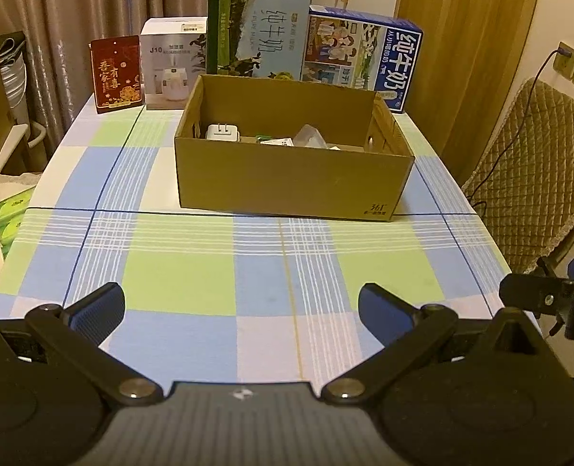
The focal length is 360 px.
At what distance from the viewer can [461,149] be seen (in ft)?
3.657

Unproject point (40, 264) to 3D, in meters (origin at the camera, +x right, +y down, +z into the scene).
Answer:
(-0.339, 0.052, 0.411)

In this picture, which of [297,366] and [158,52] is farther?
[158,52]

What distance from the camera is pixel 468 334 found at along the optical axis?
0.086 meters

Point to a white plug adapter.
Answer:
(222, 132)

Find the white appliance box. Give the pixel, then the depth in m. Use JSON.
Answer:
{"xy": [170, 68], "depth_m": 0.644}

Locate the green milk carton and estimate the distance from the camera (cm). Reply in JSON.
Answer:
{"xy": [256, 30], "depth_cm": 61.9}

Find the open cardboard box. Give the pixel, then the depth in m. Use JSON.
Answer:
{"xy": [290, 183], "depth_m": 0.496}

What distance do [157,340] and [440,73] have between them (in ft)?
3.153

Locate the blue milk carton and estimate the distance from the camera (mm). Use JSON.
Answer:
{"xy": [366, 49], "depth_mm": 714}

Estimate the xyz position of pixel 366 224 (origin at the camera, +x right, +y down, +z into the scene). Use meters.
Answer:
(0.127, -0.013, 0.560)

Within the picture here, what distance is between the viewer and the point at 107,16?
4.037 feet

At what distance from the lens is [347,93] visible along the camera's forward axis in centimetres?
61.2

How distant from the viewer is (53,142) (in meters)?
1.571

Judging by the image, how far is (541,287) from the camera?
7.12 inches

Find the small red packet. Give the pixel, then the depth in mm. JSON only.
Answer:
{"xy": [115, 73], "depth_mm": 628}

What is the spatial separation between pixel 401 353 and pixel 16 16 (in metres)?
1.904

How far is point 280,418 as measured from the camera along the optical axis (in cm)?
5.6

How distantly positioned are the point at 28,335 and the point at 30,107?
1.912 m

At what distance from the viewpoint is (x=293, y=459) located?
0.047 meters

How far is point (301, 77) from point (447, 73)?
0.464 meters

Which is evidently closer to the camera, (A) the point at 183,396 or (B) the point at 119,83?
(A) the point at 183,396

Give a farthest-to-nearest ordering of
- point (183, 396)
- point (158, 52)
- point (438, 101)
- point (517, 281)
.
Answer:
1. point (438, 101)
2. point (158, 52)
3. point (517, 281)
4. point (183, 396)
